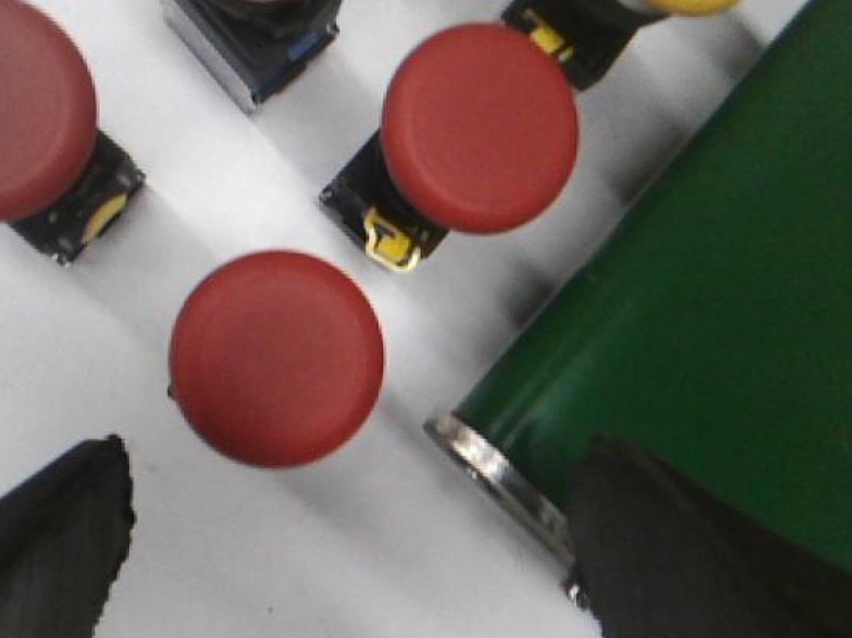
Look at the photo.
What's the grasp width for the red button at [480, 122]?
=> approx. 0.037 meters
